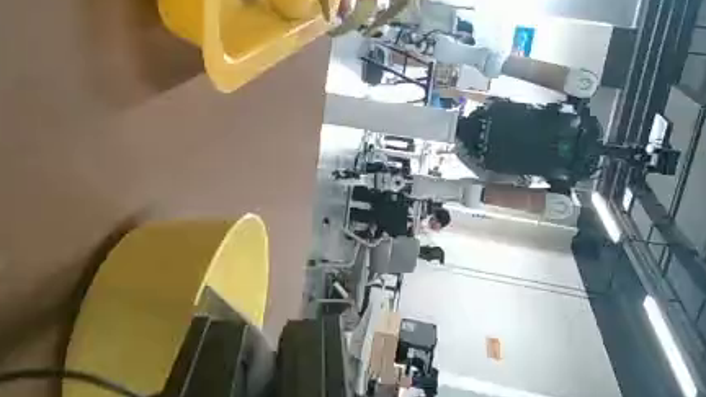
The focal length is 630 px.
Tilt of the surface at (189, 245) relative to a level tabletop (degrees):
75°
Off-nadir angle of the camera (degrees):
84°
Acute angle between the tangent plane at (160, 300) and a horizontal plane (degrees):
75°
